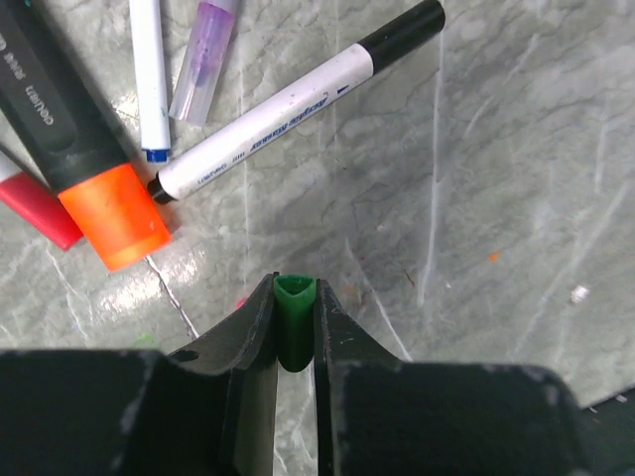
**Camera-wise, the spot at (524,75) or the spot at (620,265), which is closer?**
the spot at (524,75)

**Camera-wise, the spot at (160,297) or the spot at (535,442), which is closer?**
the spot at (535,442)

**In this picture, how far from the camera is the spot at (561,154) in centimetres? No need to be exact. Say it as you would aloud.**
seventeen centimetres

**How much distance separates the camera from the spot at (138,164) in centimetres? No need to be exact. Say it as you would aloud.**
fifteen centimetres

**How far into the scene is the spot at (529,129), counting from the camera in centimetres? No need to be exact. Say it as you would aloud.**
sixteen centimetres

